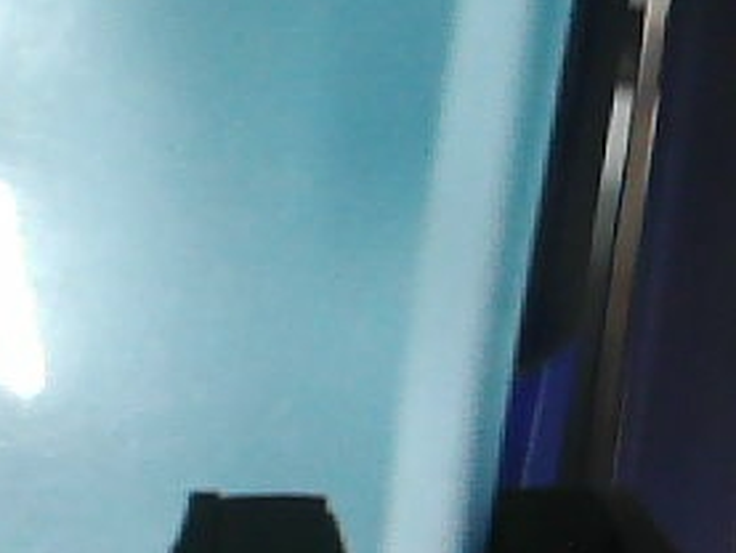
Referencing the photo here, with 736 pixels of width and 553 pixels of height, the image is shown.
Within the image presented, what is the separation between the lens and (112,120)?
0.212 m

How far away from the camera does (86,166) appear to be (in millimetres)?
213

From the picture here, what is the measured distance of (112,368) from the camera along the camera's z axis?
0.215 meters

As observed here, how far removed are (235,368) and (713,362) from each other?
19.0 centimetres

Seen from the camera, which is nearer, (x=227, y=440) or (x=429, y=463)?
(x=429, y=463)

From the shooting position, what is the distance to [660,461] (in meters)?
0.354

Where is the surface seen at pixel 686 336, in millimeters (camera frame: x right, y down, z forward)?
(90, 17, 372)

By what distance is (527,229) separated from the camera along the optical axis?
4.45 inches

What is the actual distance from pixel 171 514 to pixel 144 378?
23 millimetres

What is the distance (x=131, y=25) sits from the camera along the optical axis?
0.211m

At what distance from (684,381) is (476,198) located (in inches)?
10.56

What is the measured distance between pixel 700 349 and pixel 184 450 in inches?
7.71

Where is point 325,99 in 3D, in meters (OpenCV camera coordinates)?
(-0.007, -0.029, 0.216)

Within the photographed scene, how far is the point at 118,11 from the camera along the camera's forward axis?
8.29 inches

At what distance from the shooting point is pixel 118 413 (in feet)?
0.706

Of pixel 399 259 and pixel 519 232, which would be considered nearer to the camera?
pixel 519 232

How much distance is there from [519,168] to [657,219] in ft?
0.974

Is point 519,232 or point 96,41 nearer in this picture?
point 519,232

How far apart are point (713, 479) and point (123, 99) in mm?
204

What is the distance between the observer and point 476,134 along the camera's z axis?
4.37 inches

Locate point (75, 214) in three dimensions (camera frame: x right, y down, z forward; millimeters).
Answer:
(-47, -10, 213)
